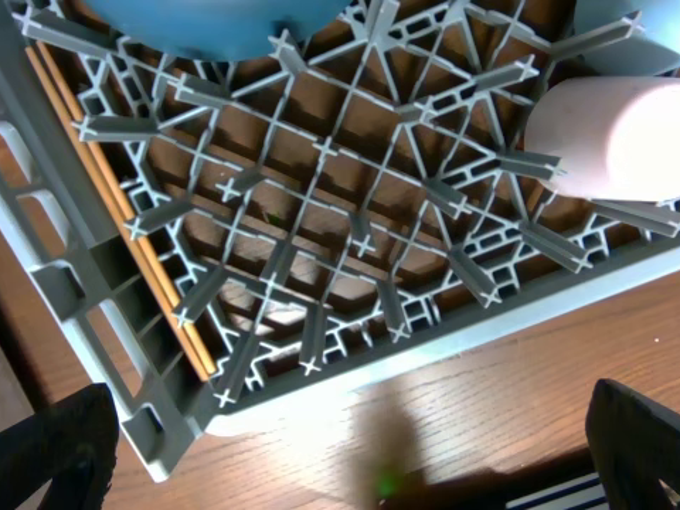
* **lateral correction for the white cup at <633, 129>:** right
* **claw alignment to the thin wooden stick at <89, 150>:** left by 16.9 centimetres; up by 1.0 centimetres
* **end effector approach offset of the white cup at <633, 129>:** 14.7 centimetres
* **vertical gripper jog to the white cup at <633, 129> in wrist frame:** up by 3.5 centimetres
* **the thin wooden stick at <89, 150> along-axis offset from the jaw tips:** 21.8 centimetres
